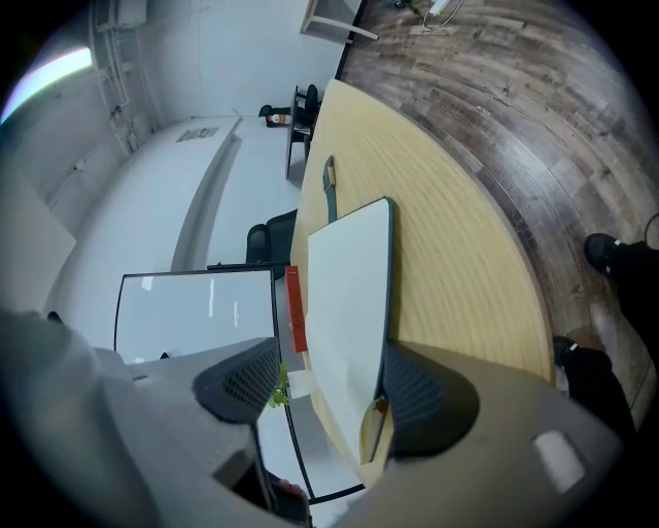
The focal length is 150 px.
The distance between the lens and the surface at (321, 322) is 22 cm.
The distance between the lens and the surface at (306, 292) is 38 cm.
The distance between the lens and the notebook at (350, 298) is 14 cm.
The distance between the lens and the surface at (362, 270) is 12 cm.
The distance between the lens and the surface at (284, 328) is 86 cm.
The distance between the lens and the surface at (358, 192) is 13 cm.
